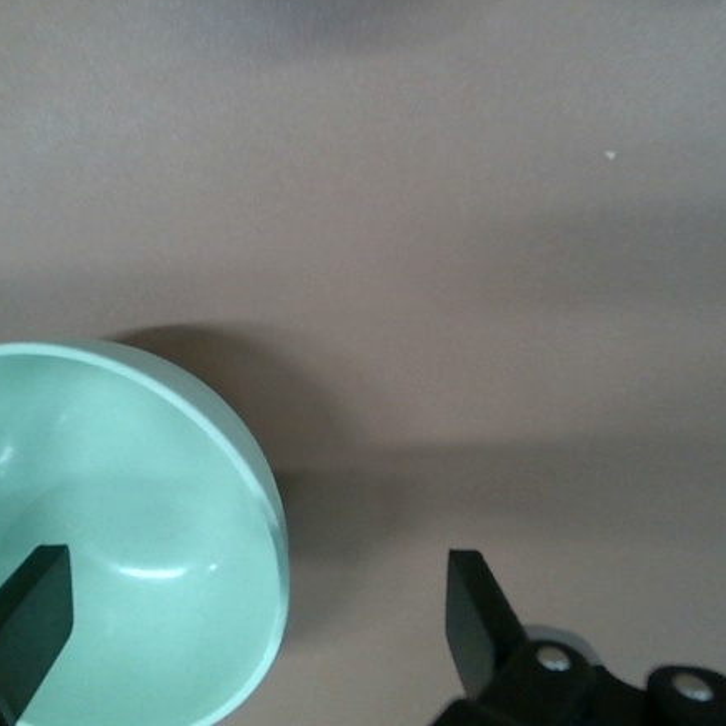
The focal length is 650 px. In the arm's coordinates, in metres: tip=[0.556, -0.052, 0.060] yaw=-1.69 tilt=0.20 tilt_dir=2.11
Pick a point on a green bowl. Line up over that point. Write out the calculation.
Green bowl: at (90, 447)
Going straight down, the gripper lands at: (272, 542)
Gap right in the picture ≈ -0.079 m
Gap up in the picture ≈ 0.000 m
Picture right, in the arm's axes = (cos(yaw), sin(yaw)) = (cos(-1.69), sin(-1.69)) = (-0.119, -0.993)
Picture up, in the arm's axes = (-sin(yaw), cos(yaw)) = (0.993, -0.119)
Move = gap right · picture right + gap up · picture up = -0.079 · (-0.119, -0.993) + 0.000 · (0.993, -0.119) = (0.009, 0.078) m
Goal = tip + move = (0.556, -0.052) + (0.009, 0.078) = (0.565, 0.026) m
Distance to move = √(0.009² + 0.078²) = 0.079 m
Lined up already (within 0.02 m)? 0.079 ≥ 0.02, so no
